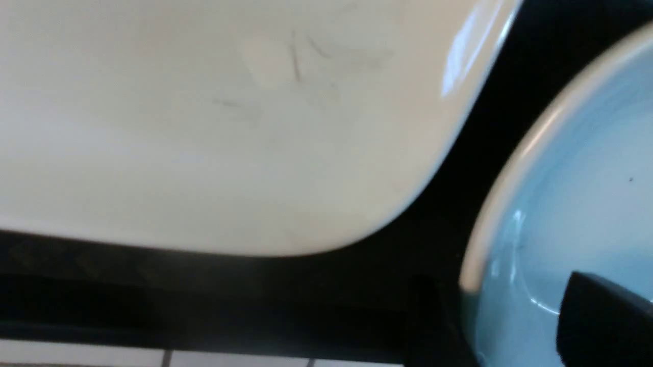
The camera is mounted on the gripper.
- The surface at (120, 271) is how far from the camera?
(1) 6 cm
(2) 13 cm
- 2
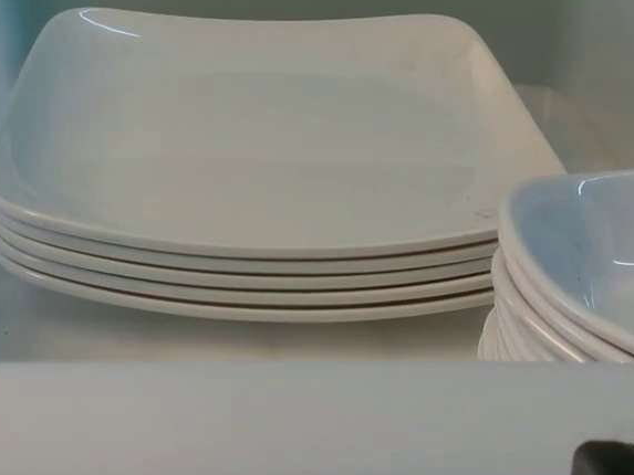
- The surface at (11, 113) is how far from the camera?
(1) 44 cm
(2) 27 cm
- 1
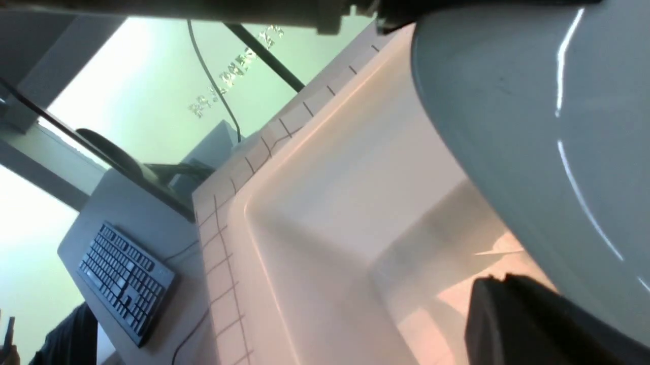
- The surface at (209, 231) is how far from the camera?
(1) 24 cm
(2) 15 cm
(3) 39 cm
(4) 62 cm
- 4
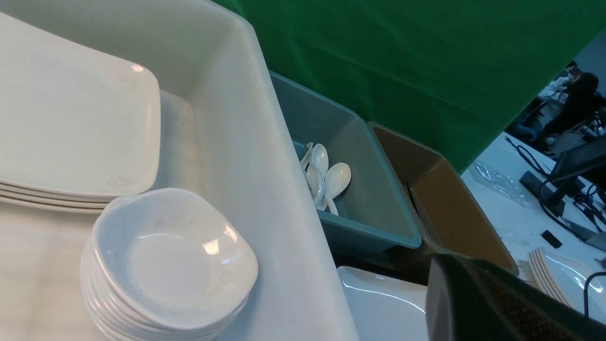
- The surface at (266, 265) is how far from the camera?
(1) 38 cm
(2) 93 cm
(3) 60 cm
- 1
